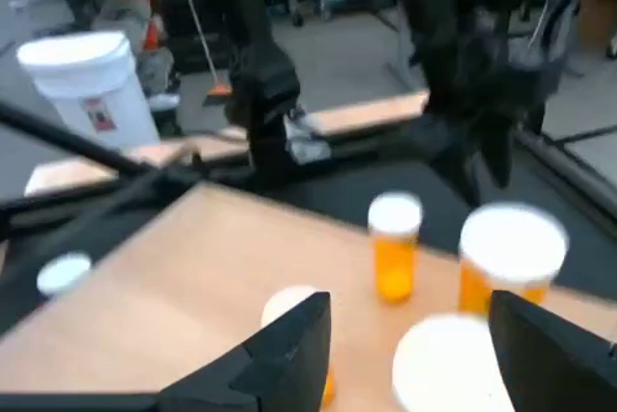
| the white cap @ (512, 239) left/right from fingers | Right by 2.1 inches |
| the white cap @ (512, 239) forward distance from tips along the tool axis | 3.1 inches |
